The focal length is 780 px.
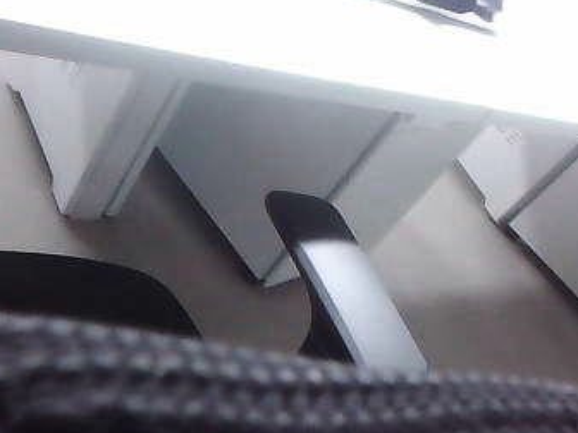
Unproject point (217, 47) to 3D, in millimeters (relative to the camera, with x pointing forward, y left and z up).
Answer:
(613, 56, 131)

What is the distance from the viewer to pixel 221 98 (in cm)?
163.6

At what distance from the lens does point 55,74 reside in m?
1.578

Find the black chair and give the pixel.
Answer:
(250, 430)

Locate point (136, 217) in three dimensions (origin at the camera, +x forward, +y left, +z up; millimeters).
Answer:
(1614, 317, -2)

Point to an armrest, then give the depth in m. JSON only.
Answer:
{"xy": [344, 284], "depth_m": 0.721}

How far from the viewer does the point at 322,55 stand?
2.317ft

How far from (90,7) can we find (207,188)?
1149 millimetres

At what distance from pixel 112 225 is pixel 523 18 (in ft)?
2.790

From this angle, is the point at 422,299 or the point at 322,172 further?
the point at 422,299

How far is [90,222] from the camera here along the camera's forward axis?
1530 mm

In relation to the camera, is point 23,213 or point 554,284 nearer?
point 23,213

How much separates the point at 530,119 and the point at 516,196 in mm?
2002

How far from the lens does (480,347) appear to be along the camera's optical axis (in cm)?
212.3

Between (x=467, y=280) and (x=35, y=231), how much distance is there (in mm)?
1344

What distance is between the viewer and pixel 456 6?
96.0cm

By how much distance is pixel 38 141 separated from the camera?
161.4cm

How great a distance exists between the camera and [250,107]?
1589 mm

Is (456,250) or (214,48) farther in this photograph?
(456,250)
